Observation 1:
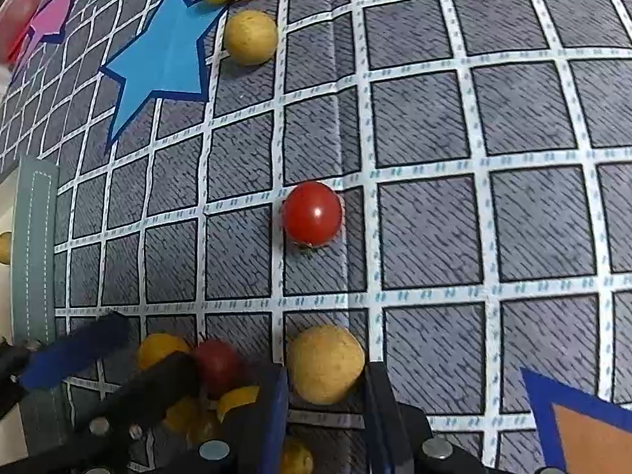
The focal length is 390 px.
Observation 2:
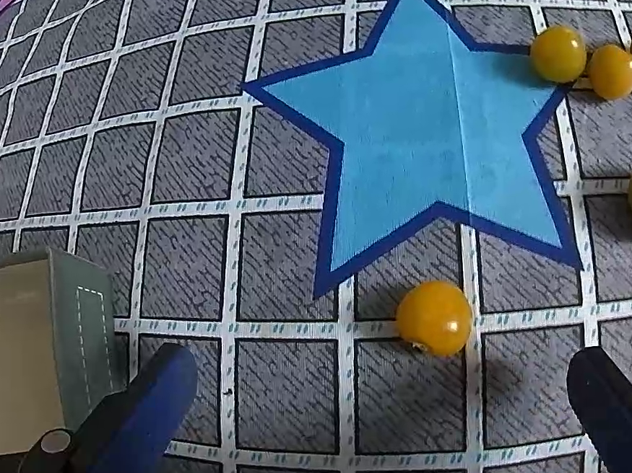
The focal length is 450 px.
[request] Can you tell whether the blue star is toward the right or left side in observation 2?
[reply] right
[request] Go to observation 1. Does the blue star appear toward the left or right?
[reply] left
